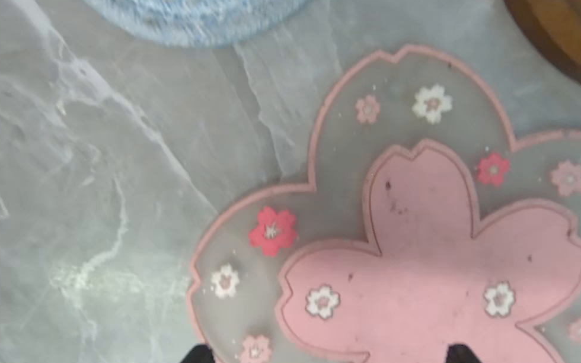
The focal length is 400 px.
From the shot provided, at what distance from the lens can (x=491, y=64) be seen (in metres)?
0.12

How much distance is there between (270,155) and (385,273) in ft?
0.17

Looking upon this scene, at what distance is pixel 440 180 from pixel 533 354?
62 millimetres

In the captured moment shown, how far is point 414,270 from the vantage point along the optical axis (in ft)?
0.43

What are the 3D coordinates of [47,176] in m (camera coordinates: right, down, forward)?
(-0.079, -0.003, 0.141)

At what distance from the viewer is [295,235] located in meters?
0.13

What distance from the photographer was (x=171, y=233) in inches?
5.45

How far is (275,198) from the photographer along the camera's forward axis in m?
0.13

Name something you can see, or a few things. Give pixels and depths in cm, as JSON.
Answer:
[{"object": "pink-flower coaster", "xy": [432, 285], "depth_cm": 13.2}]

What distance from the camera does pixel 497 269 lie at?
0.13 meters

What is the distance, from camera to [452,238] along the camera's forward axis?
0.424ft

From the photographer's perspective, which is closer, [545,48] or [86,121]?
[545,48]

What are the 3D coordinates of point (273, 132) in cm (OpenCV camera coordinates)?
(-0.5, -1.5, 13.1)

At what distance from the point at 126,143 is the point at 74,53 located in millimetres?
32

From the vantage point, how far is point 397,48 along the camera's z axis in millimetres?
124

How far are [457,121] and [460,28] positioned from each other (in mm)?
28

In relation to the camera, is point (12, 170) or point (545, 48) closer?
point (545, 48)
